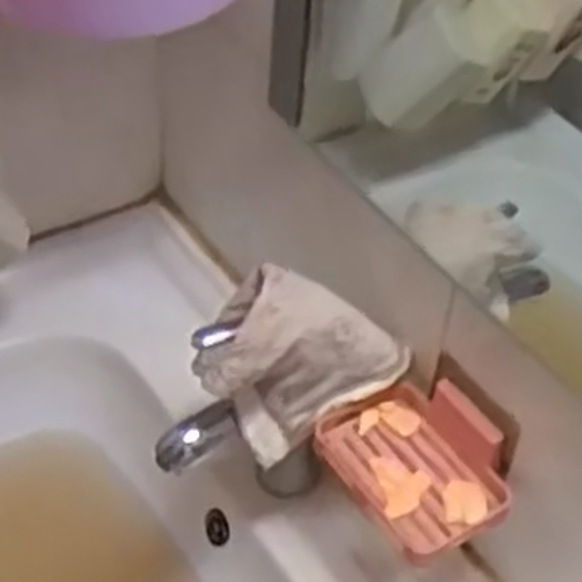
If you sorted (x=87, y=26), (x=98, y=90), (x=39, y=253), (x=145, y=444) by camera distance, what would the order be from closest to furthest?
(x=87, y=26) < (x=98, y=90) < (x=145, y=444) < (x=39, y=253)

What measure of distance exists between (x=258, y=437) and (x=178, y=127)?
0.894 feet

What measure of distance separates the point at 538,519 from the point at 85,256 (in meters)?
0.480

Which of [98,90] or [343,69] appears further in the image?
[343,69]

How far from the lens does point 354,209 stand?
33.54 inches

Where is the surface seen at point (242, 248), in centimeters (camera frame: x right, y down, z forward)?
(-4.1, -3.6, 93.9)

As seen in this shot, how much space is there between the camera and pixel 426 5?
101.2cm

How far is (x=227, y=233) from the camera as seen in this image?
0.940 meters

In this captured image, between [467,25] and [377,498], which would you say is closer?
[377,498]

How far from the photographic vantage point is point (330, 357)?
30.26 inches

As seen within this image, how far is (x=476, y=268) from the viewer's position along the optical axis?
83.0 centimetres

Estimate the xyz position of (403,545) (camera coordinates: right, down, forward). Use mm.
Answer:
(73, 163, 721)

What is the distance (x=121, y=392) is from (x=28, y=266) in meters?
0.157

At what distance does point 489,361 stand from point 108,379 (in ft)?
1.148

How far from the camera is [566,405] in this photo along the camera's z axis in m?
0.711

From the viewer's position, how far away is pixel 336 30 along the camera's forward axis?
103.3cm

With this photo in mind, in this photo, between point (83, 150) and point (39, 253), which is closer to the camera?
point (83, 150)

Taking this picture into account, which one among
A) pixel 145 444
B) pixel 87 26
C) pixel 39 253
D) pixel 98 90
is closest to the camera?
pixel 87 26

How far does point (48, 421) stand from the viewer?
0.931m

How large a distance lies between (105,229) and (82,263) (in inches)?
1.84

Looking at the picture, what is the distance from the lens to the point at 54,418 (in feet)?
3.059

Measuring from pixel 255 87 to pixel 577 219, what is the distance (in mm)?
460

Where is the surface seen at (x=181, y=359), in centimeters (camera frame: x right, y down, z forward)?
(-9.1, 5.7, 93.8)
